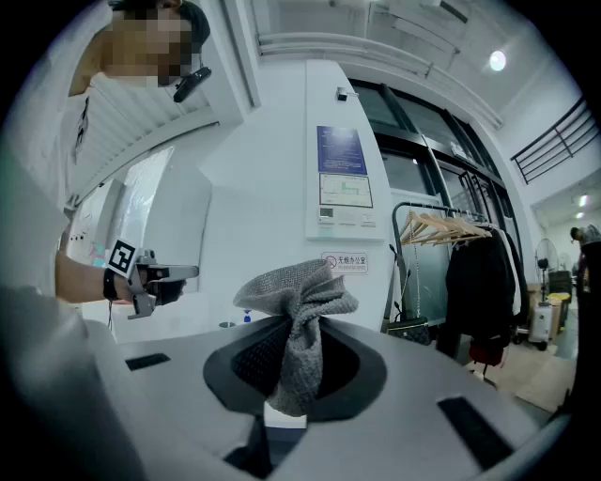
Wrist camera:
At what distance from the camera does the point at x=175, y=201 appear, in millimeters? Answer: 516 mm
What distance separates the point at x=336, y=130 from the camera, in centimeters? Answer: 87.6 cm
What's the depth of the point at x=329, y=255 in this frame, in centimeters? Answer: 72.1 cm
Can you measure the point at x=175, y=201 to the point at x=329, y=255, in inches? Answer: 31.4 in
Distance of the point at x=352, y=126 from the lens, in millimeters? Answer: 893 mm
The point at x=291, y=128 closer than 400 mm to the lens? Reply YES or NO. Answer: NO
